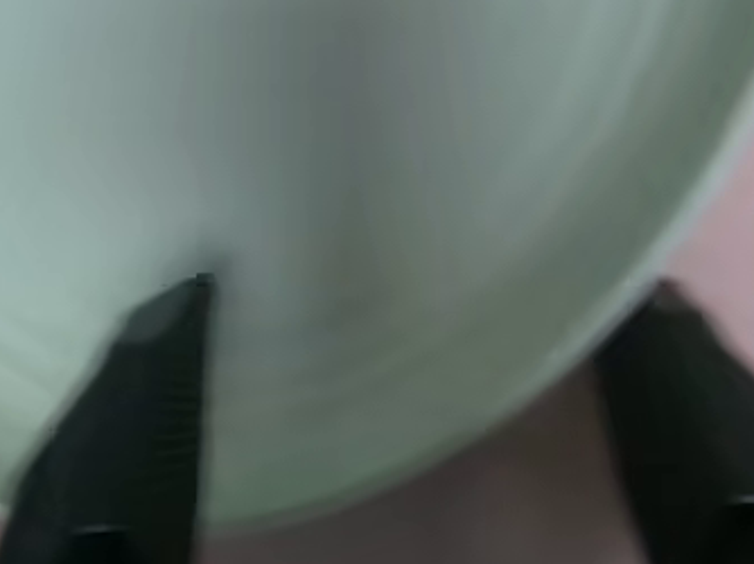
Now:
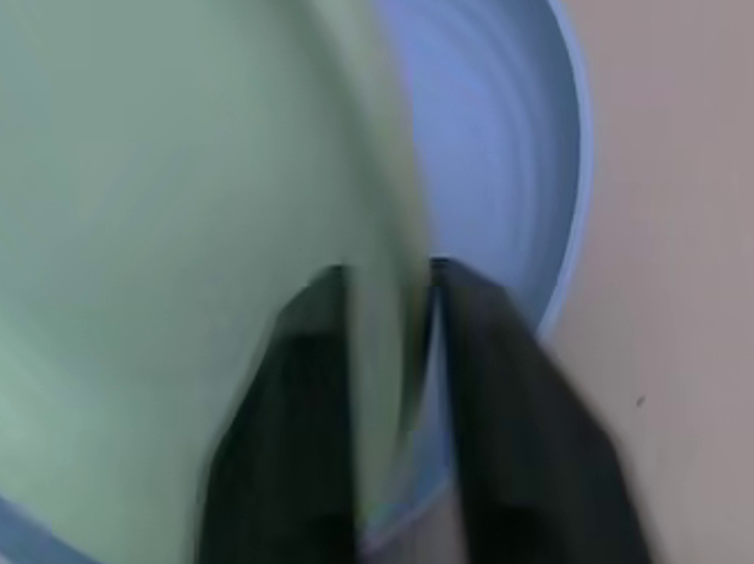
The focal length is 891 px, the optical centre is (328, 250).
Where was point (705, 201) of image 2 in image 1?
out of view
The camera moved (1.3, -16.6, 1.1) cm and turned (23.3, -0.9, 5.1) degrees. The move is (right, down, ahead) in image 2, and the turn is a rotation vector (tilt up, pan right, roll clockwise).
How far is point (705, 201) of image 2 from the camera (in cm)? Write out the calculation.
Same point in image 1: out of view, so can't triangulate
Depth by eye ≈ 17.9 cm
